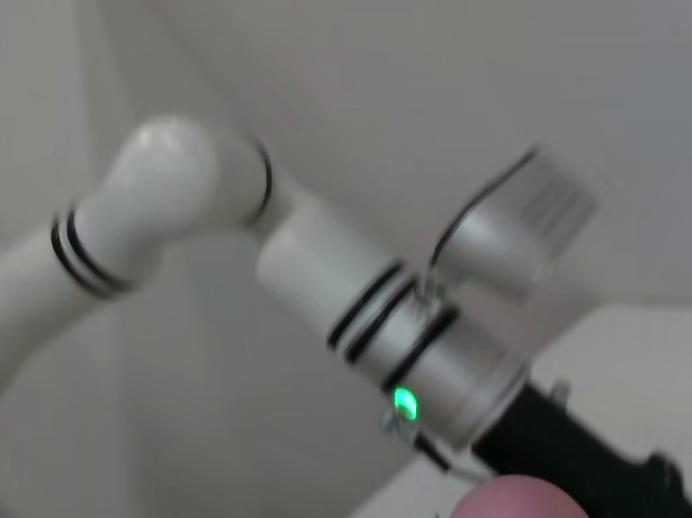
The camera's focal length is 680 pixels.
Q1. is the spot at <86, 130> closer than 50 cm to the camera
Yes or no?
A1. No

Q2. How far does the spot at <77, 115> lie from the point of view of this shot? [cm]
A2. Roughly 114.5 cm

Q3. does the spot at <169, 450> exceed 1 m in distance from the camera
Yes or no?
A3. Yes

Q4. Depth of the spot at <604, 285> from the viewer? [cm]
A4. Roughly 83.0 cm

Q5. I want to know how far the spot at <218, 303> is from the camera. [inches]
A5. Roughly 47.1 in

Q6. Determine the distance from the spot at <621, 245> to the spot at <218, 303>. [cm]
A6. Roughly 69.3 cm

